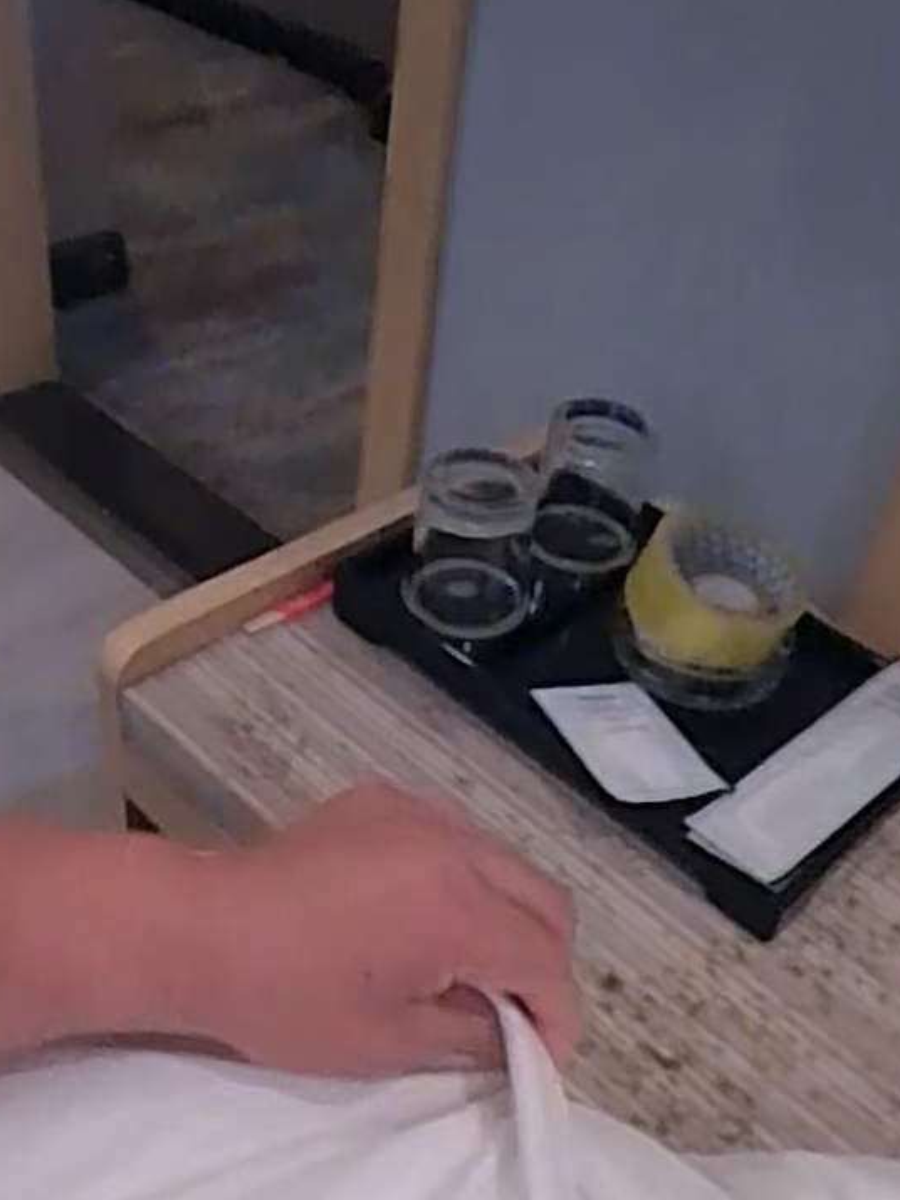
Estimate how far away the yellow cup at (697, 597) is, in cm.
73.7
